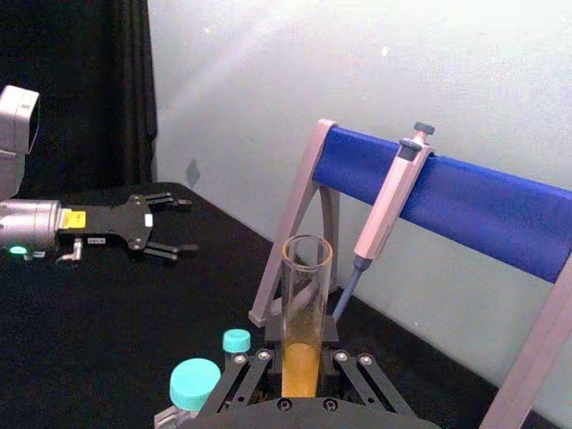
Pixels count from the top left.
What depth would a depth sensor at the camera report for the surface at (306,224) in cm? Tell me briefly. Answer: Depth: 62.1 centimeters.
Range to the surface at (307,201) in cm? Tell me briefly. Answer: Close to 43.6 centimeters.
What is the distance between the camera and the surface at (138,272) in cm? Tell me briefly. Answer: Close to 55.3 centimeters.
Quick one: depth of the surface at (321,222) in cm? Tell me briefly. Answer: Roughly 59.5 centimeters.
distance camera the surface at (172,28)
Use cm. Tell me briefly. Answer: Roughly 81.3 centimeters.
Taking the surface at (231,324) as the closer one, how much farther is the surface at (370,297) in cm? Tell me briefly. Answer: 7.4 centimeters.
